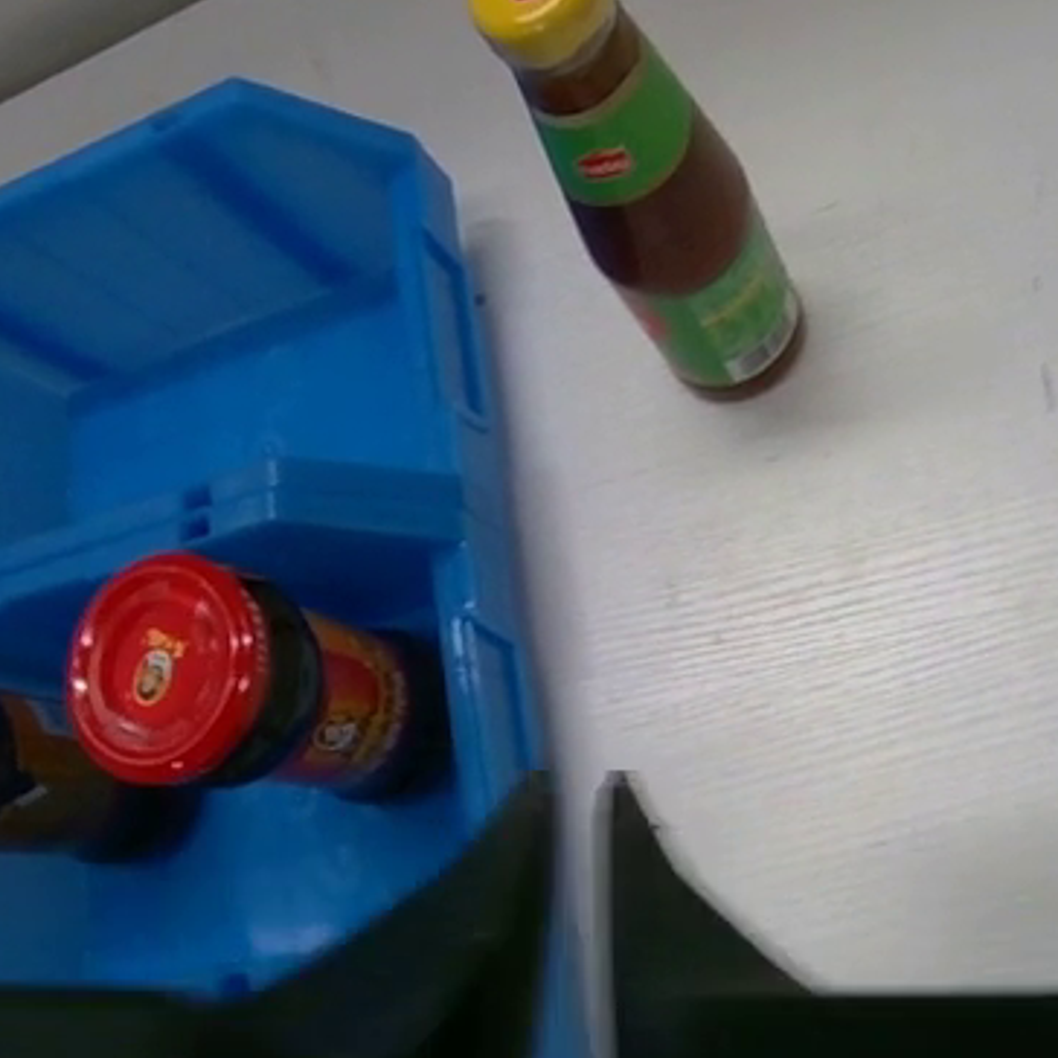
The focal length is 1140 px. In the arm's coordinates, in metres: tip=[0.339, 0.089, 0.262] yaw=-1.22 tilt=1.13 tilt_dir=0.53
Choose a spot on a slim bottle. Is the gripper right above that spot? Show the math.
Slim bottle: at (655, 181)
Going straight down, the gripper lands at: (873, 872)
Gap right in the picture ~ -0.030 m
Gap up in the picture ~ 0.177 m
Picture right, in the arm's axes = (cos(yaw), sin(yaw)) = (cos(-1.22), sin(-1.22)) = (0.344, -0.939)
Picture up, in the arm's axes = (-sin(yaw), cos(yaw)) = (0.939, 0.344)
Move = gap right * picture right + gap up * picture up = -0.030 * (0.344, -0.939) + 0.177 * (0.939, 0.344) = (0.156, 0.089) m
Target = tip + move = (0.339, 0.089) + (0.156, 0.089) = (0.495, 0.178) m
Length of the move = sqrt(0.156**2 + 0.089**2) = 0.180 m
Lined up (within 0.02 m)? 0.180 >= 0.02, so no
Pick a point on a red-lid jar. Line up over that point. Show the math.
Red-lid jar: at (207, 681)
Going straight down, the gripper lands at: (873, 872)
Gap right in the picture ~ -0.156 m
Gap up in the picture ~ 0.048 m
Picture right, in the arm's axes = (cos(yaw), sin(yaw)) = (cos(-1.22), sin(-1.22)) = (0.344, -0.939)
Picture up, in the arm's axes = (-sin(yaw), cos(yaw)) = (0.939, 0.344)
Move = gap right * picture right + gap up * picture up = -0.156 * (0.344, -0.939) + 0.048 * (0.939, 0.344) = (-0.009, 0.163) m
Target = tip + move = (0.339, 0.089) + (-0.009, 0.163) = (0.330, 0.252) m
Length of the move = sqrt((-0.009)**2 + 0.163**2) = 0.163 m
Lined up already (within 0.02 m)? 0.163 >= 0.02, so no
